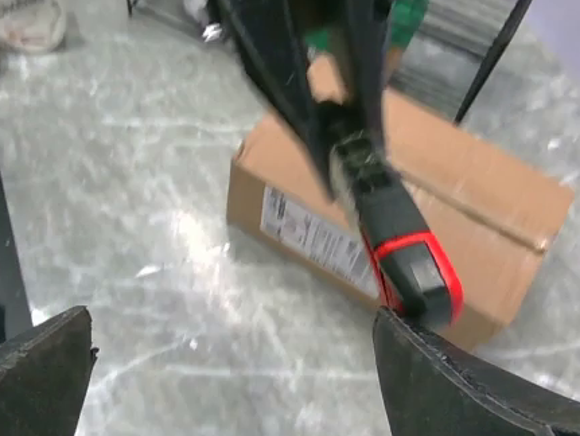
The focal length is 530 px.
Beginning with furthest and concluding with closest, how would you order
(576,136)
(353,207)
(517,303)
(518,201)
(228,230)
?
(576,136), (228,230), (518,201), (517,303), (353,207)

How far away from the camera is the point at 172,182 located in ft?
1.84

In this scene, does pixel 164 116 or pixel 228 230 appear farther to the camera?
pixel 164 116

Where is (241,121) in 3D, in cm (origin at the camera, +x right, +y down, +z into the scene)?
(-5.7, -11.0, 61.5)

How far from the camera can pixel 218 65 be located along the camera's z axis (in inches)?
25.78

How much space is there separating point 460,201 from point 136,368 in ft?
1.05

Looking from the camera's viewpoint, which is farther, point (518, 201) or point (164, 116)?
point (164, 116)

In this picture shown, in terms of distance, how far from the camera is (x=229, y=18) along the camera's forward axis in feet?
0.60

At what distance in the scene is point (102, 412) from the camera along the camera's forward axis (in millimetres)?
437

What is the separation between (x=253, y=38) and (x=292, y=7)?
0.063 feet

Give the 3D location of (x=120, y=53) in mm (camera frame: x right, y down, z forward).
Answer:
(-208, -202, 647)

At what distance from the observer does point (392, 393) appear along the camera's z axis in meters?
0.13

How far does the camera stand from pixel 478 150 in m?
0.50

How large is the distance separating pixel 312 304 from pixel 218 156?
0.20m

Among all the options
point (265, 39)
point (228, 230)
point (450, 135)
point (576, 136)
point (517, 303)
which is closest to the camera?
point (265, 39)

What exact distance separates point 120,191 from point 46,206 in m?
0.08

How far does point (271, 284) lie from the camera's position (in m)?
0.52

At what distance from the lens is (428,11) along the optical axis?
74.7cm

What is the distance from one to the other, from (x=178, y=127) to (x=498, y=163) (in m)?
0.34

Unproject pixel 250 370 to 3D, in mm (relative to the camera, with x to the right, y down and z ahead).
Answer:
(-36, 139, 471)

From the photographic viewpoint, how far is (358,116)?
0.22 metres

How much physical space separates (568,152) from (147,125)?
0.49 m

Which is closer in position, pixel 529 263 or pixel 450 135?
pixel 529 263
